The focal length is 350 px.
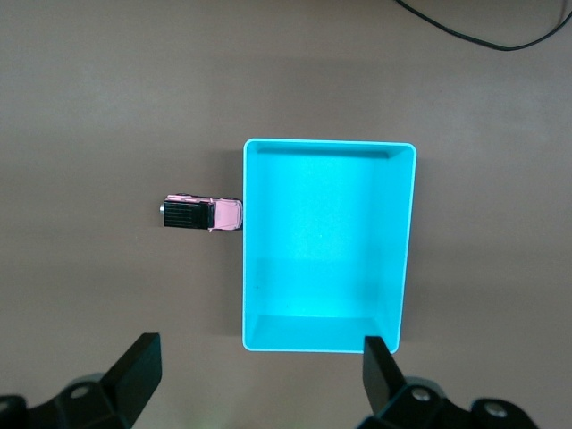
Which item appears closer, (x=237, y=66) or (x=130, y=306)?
(x=237, y=66)

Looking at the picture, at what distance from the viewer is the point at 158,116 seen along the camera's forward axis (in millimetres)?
573

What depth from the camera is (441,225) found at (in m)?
0.603

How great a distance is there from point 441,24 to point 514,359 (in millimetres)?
613

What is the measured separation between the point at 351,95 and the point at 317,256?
0.278m

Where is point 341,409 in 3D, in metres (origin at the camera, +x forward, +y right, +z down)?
(0.661, 0.103, 0.373)

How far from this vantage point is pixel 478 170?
58.8cm

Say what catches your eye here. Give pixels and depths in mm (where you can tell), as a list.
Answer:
- pink jeep toy (203, 214): 551 mm
- turquoise bin (243, 269)

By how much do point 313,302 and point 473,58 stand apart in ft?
1.611

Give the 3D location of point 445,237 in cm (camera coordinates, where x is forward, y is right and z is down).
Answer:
(60.7, 27.7, 3.8)

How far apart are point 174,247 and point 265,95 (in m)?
0.305

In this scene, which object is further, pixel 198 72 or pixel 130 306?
pixel 130 306

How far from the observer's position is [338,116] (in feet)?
1.882

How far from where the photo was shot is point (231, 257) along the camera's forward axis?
0.613 metres

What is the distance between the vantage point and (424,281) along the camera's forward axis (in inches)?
24.39

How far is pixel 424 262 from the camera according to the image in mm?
614

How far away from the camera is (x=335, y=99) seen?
22.41 inches
